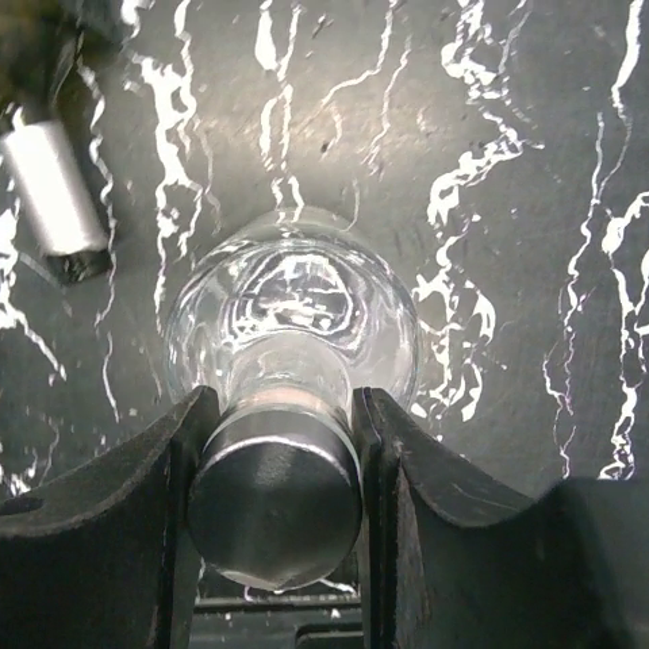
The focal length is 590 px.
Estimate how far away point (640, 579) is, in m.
0.031
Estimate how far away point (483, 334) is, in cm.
35.3
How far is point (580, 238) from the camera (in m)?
0.343
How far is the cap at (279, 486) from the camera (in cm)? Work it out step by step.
Actual size ≈ 3.5 cm
Endpoints: (258, 587), (295, 410)
Size in the image = √((295 − 258)² + (587 − 410)²) = 181 px
Distance from the camera = focal length × actual size ÷ size in the image = 590 × 3.5 ÷ 181 = 11.4 cm
